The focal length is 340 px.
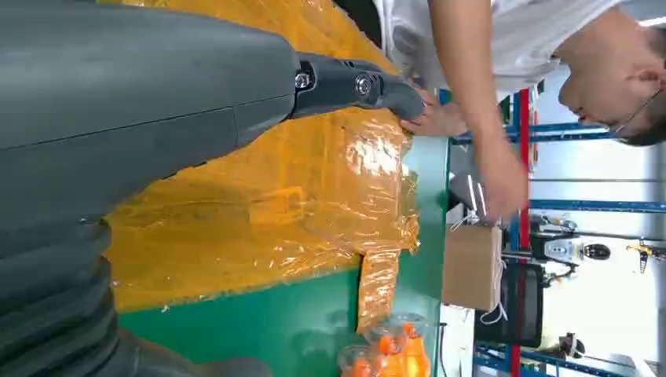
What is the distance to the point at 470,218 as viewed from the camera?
2.806ft

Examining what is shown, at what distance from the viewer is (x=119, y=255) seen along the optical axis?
20.5 cm
